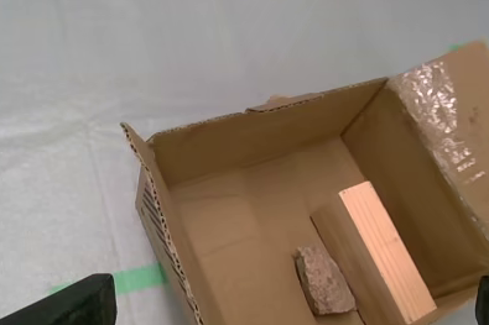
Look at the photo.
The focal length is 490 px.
**Assess: is the rock at column 329, row 297 narrow enough for a finger spread of 20 mm? Answer yes or no.**
No

**Camera stays still; the brown cardboard box at column 478, row 187 moves. Right or left to be horizontally centred?**
Left

**To reach the brown cardboard box at column 478, row 187, which way would the wooden block at column 354, row 224 need to slide across the image, right or left?**
Right

**Horizontally in the photo, is the path from the brown cardboard box at column 478, row 187 to the rock at column 329, row 297 to the right or to the left?**
Left

**I need the image direction: is the rock at column 329, row 297 up or down from the wooden block at column 354, row 224 in this shot?**
Down

